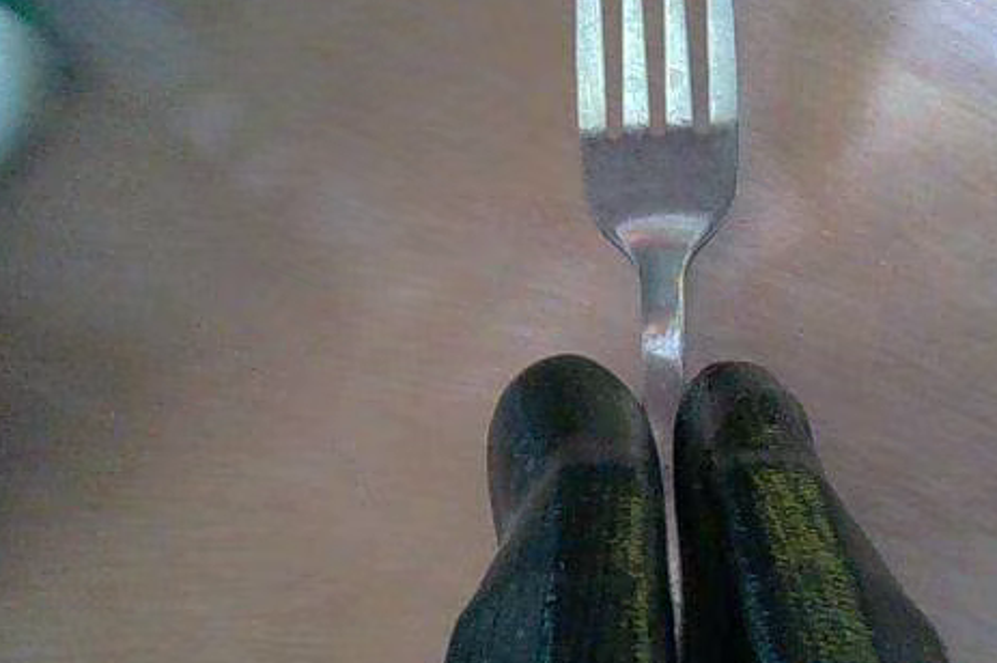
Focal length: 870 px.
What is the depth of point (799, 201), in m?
0.131
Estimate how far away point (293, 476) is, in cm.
13.9
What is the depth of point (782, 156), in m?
0.134
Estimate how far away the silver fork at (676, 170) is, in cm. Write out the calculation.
Physical size ≈ 2.4 cm
Endpoints: (583, 174), (734, 169)
Size in pixels = √((734 - 583)² + (174 - 169)²) = 151 px
Distance from the camera = focal length × physical size / size in pixels = 870 × 2.4 / 151 = 13.8 cm
